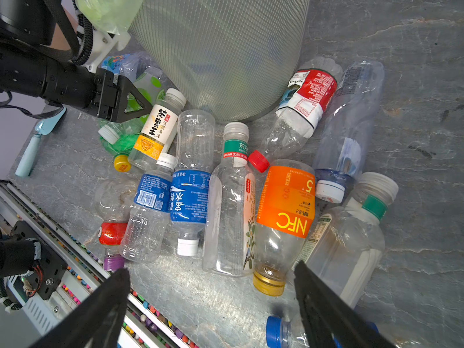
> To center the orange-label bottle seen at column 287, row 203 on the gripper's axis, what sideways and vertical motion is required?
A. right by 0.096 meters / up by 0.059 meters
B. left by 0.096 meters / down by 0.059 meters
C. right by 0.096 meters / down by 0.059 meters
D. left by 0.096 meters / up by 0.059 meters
C
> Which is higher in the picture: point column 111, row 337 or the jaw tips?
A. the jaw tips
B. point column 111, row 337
A
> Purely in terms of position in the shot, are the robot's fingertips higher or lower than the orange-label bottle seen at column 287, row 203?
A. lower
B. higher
A
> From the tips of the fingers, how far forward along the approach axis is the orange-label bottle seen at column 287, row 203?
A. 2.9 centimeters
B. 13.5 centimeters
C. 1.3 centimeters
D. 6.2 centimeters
B
